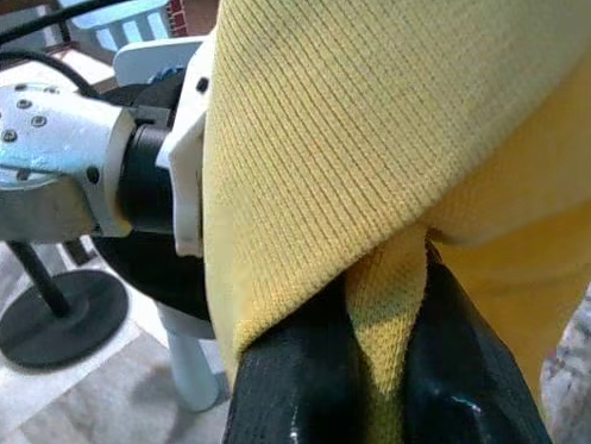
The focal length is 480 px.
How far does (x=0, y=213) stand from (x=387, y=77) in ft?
0.670

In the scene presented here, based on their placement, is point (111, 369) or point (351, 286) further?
point (111, 369)

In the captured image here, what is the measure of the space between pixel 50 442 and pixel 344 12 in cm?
110.1

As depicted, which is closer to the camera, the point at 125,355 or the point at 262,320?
the point at 262,320

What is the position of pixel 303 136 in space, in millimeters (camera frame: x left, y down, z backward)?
(-1, -11, -64)

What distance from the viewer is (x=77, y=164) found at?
202mm

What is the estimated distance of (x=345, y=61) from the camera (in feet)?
0.203

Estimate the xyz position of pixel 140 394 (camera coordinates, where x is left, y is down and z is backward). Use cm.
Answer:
(31.5, 35.3, -99.7)

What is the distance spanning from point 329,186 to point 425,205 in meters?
0.012

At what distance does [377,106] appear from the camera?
61 millimetres

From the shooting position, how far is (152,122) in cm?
22.0

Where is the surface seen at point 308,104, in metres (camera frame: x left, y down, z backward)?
(-0.002, -0.016, -0.064)

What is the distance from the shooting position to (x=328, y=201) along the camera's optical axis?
0.061 m

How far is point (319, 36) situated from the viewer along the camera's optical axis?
6.4cm

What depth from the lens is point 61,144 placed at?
20.4cm

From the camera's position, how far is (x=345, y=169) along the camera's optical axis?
0.061 meters

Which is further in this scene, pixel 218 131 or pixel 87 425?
pixel 87 425

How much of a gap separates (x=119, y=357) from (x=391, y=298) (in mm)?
1115

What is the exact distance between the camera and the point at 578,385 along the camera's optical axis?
922 millimetres

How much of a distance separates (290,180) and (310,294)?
15 millimetres

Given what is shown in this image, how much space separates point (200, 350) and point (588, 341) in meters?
0.814
